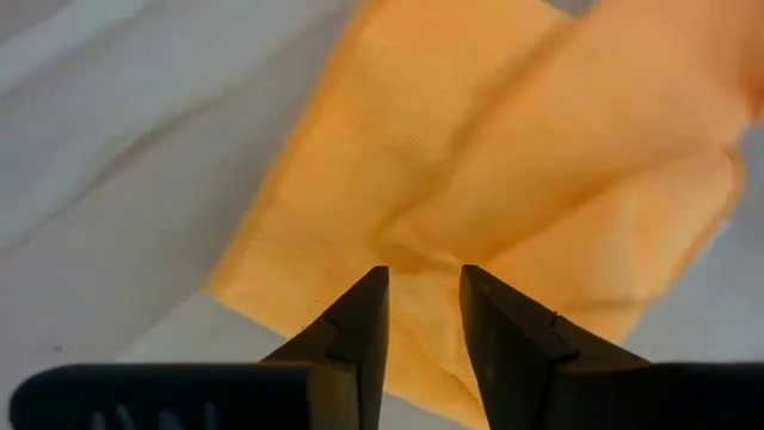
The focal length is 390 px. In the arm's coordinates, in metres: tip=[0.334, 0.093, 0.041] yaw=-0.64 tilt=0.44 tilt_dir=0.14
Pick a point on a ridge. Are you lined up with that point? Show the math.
Ridge: pixel (420, 258)
Where the gripper would land: (379, 264)
Offset right in the picture ≈ 0.016 m
Offset up in the picture ≈ 0.002 m
Picture right, in the arm's axes = (cos(yaw), sin(yaw)) = (cos(-0.64), sin(-0.64)) = (0.802, -0.597)
Picture up, in the arm's axes = (-sin(yaw), cos(yaw)) = (0.597, 0.802)
Move = offset right * picture right + offset up * picture up = 0.016 * (0.802, -0.597) + 0.002 * (0.597, 0.802) = (0.014, -0.008) m
Target = tip + move = (0.334, 0.093) + (0.014, -0.008) = (0.348, 0.085) m
Distance to move = sqrt(0.014^2 + (-0.008)^2) = 0.016 m
Lined up (within 0.02 m)? 0.016 < 0.02, so yes
